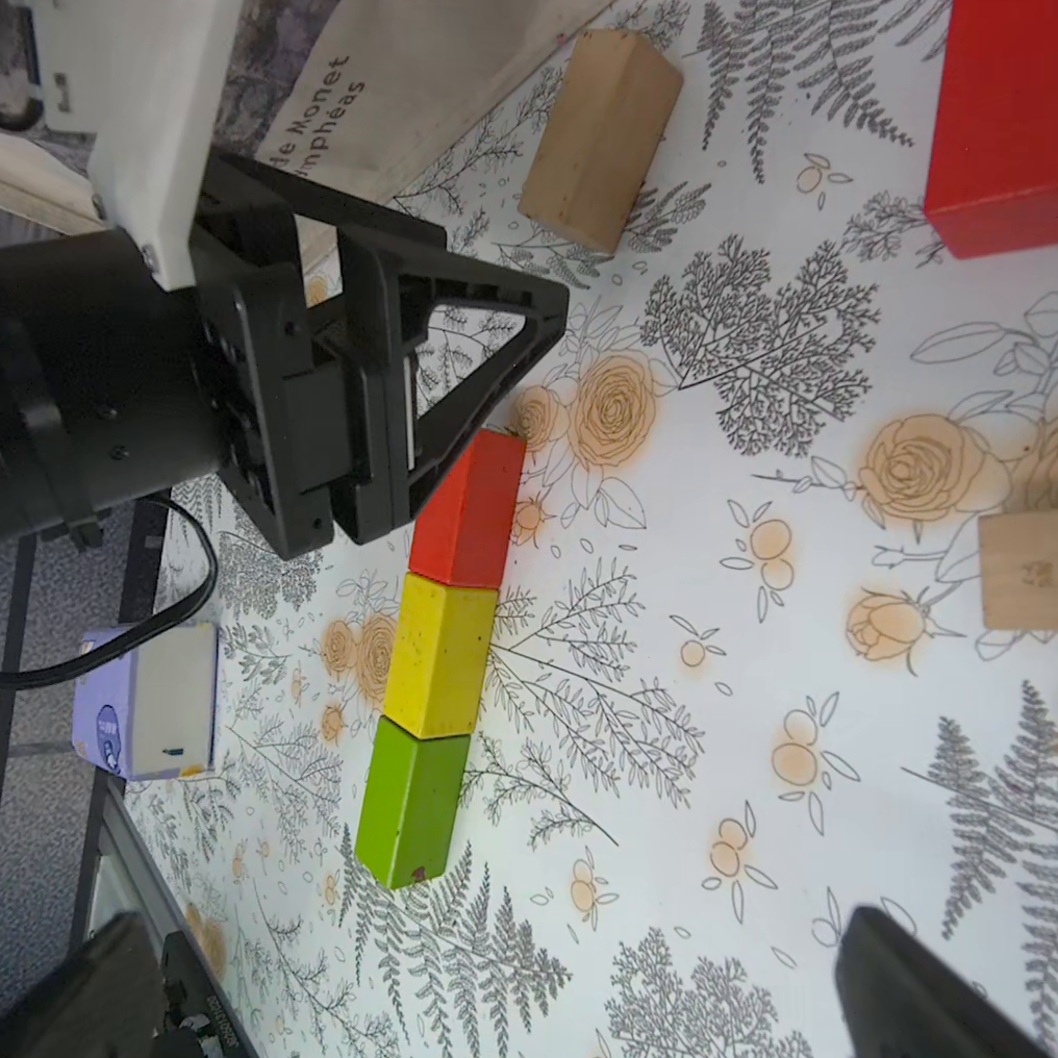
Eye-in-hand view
Which one is more in the foreground, the green block near [419, 766] or the plain wooden block near [620, 85]? Format: JSON
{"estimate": "plain wooden block"}
Any idea how wide the yellow block near [447, 614] is (inches)? Format: JSON
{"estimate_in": 1.6}
What does the green block near [419, 766] measure across (inches)? Format: JSON
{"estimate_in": 1.6}
Width of the plain wooden block near [620, 85] please. Answer in inches. Format: JSON
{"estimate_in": 1.5}
what is distance of the yellow block near [447, 614] to the camera
Answer in inches. Format: JSON
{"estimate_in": 11.1}
how long is the thing, the green block near [419, 766]
Answer in inches. Format: JSON
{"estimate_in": 2.4}
How much length does the yellow block near [447, 614] have (inches)? Format: JSON
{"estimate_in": 2.3}
